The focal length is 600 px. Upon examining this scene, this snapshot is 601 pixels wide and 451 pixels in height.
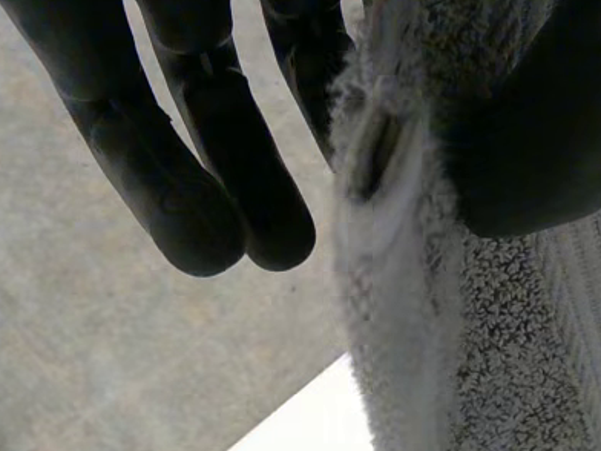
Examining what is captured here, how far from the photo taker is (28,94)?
25.23 inches

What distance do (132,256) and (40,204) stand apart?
102 millimetres

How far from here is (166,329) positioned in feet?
2.237

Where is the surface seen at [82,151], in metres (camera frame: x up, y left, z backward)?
(0.074, 0.221, -0.655)

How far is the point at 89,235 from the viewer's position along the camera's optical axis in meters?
0.659

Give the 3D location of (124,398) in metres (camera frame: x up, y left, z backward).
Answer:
(-0.190, 0.191, -0.671)

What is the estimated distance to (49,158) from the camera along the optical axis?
2.123 ft

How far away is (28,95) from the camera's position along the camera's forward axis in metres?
0.641

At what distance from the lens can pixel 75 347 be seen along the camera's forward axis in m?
0.658

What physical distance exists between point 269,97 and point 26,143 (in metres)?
0.251

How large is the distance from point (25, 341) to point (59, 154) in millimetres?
195

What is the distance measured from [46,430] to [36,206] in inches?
9.26

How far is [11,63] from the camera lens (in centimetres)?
63.6

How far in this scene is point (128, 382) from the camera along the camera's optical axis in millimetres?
672

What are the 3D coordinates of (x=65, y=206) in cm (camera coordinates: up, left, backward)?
(1.8, 23.9, -65.2)

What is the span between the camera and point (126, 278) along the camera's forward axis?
0.670 m
